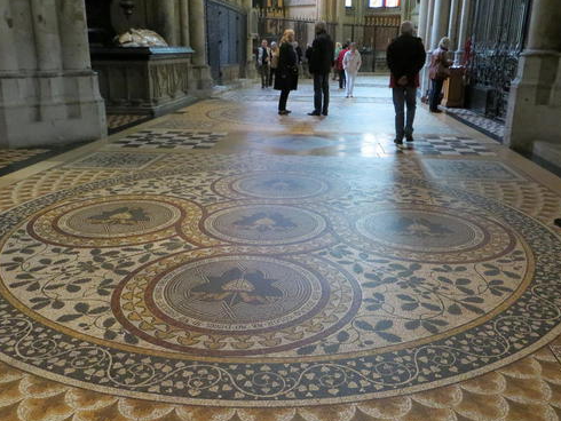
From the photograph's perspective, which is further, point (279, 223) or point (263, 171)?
point (263, 171)

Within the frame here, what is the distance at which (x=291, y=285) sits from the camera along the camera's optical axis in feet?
9.24

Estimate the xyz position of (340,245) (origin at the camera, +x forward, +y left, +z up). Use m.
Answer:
(3.41, -0.39, -0.23)

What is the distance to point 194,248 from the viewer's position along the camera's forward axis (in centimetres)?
331

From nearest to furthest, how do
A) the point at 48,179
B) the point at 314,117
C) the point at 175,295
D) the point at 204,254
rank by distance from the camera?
the point at 175,295 → the point at 204,254 → the point at 48,179 → the point at 314,117

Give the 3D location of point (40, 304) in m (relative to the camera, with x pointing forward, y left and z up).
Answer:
(2.61, 1.20, -0.47)

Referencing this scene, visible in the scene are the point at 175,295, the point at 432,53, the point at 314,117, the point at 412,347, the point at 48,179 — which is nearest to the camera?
the point at 412,347

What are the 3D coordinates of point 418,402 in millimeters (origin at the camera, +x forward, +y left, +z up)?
(1922, -510, -710)

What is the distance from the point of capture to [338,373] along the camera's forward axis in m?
2.07

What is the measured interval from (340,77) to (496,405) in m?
17.2

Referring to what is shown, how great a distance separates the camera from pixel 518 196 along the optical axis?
15.6ft

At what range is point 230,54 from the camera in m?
18.6

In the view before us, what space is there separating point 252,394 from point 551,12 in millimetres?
6733

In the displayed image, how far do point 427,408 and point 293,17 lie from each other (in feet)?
104

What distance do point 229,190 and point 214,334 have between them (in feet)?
8.28

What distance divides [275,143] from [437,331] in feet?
16.8

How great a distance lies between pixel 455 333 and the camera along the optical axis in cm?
237

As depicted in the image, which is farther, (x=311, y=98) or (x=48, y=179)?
(x=311, y=98)

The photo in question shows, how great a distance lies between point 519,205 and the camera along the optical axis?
4439mm

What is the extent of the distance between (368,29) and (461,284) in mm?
30632

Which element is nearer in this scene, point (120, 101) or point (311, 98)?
point (120, 101)

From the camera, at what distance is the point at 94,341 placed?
228cm

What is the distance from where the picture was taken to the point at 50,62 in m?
6.89
